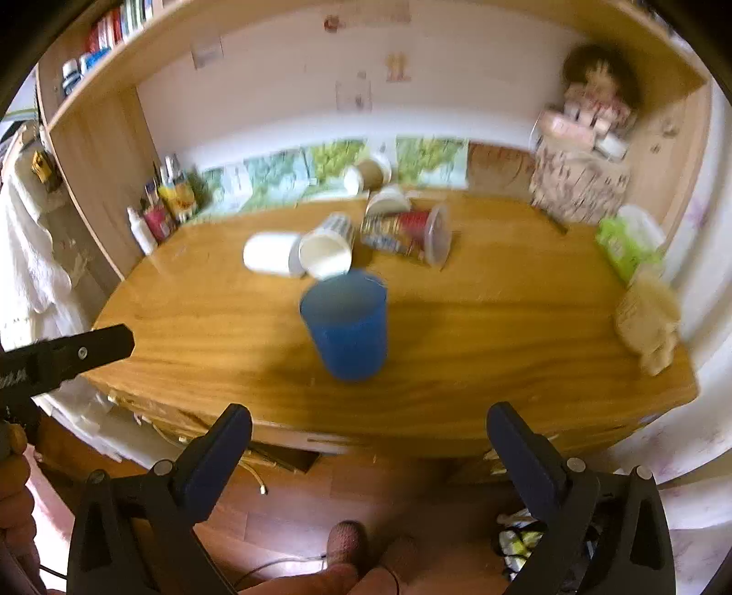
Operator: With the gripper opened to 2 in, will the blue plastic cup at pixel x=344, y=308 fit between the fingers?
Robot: no
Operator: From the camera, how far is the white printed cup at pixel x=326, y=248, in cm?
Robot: Roughly 35.5 cm.
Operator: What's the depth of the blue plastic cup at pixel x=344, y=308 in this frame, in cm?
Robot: Looks like 21.5 cm.
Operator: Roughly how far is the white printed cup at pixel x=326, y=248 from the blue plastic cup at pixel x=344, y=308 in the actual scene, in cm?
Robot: About 16.8 cm apart.
